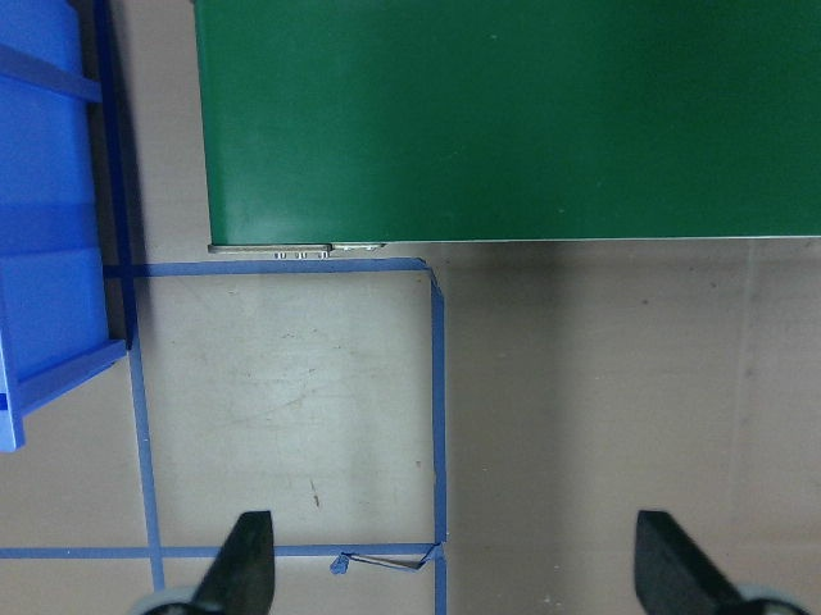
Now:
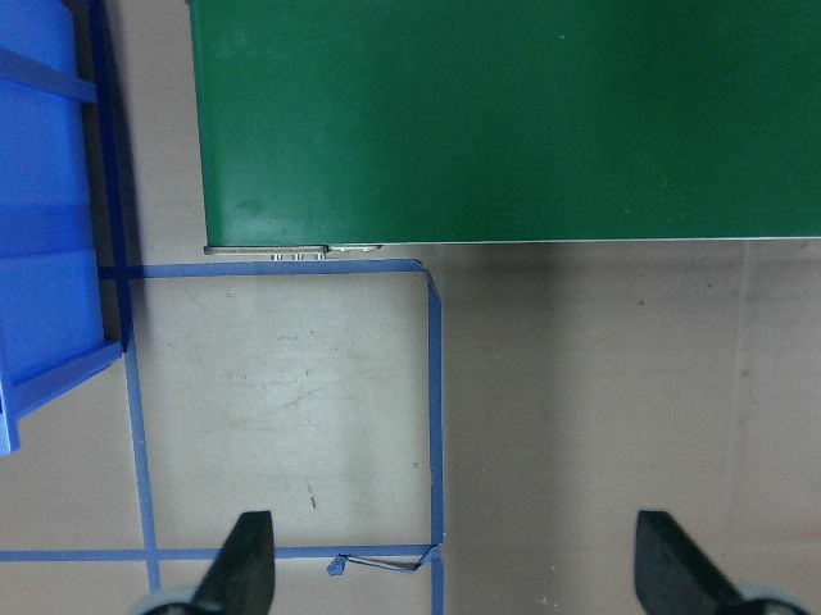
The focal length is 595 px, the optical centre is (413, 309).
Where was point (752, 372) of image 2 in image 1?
[756, 371]
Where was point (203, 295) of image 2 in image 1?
[207, 293]
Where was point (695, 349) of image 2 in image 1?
[699, 348]
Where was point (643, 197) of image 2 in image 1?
[646, 196]
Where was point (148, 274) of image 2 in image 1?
[152, 273]
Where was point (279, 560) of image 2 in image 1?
[281, 559]
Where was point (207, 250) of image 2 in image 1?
[211, 249]
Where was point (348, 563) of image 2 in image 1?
[351, 561]
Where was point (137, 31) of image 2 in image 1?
[142, 30]
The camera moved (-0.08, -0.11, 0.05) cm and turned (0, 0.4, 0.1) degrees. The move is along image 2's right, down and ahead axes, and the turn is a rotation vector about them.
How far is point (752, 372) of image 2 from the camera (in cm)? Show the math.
Same point in image 1: (756, 371)
Lens distortion: small
Corrected for the turn = (756, 371) rotated by (0, -0.4, -0.1) degrees = (751, 370)
Parallax in y = 370 - 372 = -2 px, too small to triangulate
Estimated depth ≈ 47.3 cm
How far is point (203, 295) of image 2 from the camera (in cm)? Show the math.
Same point in image 1: (207, 293)
Lens distortion: small
Corrected for the turn = (207, 293) rotated by (0, -0.4, -0.1) degrees = (202, 293)
Parallax in y = 293 - 295 = -2 px, too small to triangulate
Estimated depth ≈ 46.0 cm
